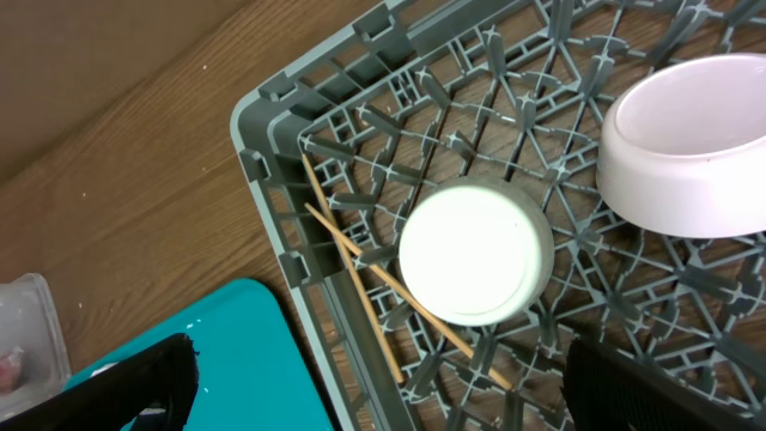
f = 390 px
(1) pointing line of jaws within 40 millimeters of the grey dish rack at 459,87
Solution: No.
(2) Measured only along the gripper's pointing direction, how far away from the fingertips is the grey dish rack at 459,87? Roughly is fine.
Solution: 303 millimeters.
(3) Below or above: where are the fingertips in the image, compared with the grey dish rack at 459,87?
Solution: Below.
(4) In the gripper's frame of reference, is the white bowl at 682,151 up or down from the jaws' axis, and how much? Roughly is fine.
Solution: 16 millimeters up.
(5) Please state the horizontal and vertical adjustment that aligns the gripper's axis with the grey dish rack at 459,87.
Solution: 71 millimeters right, 28 millimeters up.
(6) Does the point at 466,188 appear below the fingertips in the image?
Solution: No.
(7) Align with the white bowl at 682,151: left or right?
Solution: Right.
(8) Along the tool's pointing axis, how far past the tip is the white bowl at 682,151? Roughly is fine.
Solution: 131 millimeters.
